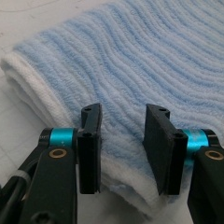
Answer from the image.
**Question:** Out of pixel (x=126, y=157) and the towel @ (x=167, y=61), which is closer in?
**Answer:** pixel (x=126, y=157)

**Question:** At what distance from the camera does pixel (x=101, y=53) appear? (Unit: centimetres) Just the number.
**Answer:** 13

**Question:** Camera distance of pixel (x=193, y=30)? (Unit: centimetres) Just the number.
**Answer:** 18

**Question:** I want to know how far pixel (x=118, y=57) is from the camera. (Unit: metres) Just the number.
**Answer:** 0.14

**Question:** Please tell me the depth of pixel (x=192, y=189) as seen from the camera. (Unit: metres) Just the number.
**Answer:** 0.07

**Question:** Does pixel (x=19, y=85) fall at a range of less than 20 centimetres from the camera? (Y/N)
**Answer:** Y

